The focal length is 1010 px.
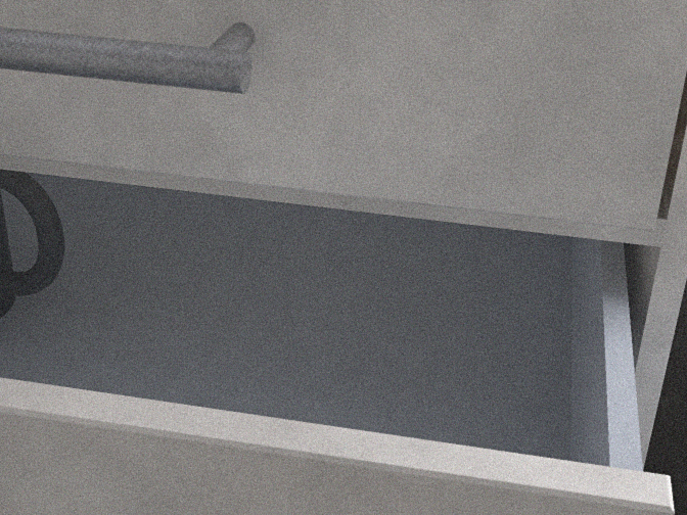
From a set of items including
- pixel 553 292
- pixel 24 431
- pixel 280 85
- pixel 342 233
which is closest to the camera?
pixel 24 431

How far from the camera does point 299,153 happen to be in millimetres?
303

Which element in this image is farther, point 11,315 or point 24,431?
point 11,315

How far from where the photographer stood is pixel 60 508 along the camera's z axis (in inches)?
9.71

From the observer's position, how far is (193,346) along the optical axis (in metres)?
0.417

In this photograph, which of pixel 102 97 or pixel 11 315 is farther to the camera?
pixel 11 315

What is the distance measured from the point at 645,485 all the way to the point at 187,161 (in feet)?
0.553

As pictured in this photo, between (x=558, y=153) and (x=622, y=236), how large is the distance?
4.0 centimetres

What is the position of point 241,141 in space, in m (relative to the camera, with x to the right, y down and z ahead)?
(-0.031, -0.035, 0.305)

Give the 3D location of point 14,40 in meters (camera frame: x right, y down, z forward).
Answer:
(-0.086, -0.057, 0.266)

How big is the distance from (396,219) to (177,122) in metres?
0.230

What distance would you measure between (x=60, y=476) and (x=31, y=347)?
183mm

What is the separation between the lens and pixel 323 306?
447mm

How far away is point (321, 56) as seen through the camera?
0.287 m

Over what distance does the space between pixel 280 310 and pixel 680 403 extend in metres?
1.049

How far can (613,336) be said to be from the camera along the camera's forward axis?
0.978 feet

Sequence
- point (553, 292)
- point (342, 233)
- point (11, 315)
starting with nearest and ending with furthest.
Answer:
point (11, 315), point (553, 292), point (342, 233)

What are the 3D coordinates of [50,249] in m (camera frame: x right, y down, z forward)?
(-0.114, -0.003, 0.396)

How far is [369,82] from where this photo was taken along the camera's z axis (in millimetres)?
288

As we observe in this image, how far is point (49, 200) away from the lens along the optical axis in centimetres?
39.2

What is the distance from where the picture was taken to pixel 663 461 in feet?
4.617

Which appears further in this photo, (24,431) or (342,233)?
(342,233)

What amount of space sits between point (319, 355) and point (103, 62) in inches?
7.25
